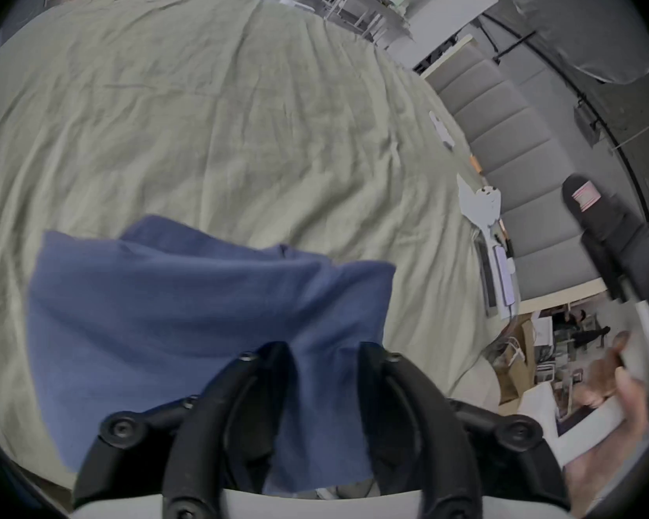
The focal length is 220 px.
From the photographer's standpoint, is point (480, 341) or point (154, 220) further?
point (480, 341)

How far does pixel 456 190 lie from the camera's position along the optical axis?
44.0 cm

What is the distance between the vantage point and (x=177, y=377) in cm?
10.6

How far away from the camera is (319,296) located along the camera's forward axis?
164 millimetres

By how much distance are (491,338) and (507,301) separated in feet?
0.555

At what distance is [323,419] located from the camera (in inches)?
5.45

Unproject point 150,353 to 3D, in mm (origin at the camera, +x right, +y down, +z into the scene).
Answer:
(-105, 59, 101)

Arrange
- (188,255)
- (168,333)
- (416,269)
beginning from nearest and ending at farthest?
(168,333)
(188,255)
(416,269)

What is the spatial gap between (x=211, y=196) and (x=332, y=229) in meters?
0.113

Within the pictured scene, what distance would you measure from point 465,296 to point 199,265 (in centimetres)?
37.0

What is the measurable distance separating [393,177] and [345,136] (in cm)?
9.1

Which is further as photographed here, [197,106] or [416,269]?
[416,269]

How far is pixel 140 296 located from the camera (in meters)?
0.104

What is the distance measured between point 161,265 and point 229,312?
0.053 meters

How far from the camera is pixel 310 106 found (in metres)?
0.255

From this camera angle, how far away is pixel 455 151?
21.85 inches

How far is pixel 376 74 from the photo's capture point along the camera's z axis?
44.6 centimetres

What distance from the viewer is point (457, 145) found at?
602 mm

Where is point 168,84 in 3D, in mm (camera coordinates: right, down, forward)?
(-170, -187, 151)

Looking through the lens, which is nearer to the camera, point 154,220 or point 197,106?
point 154,220

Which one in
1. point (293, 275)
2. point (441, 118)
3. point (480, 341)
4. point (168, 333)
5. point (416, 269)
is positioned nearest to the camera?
point (168, 333)

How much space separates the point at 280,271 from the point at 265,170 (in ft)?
0.326

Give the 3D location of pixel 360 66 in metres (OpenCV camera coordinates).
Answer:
(0.093, -0.486, 0.417)
